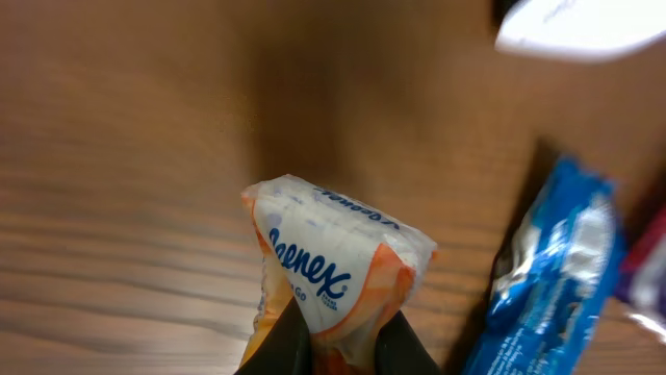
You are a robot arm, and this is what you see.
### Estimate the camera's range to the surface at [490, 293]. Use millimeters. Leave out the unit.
202

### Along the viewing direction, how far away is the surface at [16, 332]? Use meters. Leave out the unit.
0.157

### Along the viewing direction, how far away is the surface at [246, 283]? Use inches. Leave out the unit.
6.9

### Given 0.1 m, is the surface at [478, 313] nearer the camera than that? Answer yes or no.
No.

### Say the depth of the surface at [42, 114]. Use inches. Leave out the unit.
5.9

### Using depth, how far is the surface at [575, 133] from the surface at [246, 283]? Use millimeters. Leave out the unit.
211

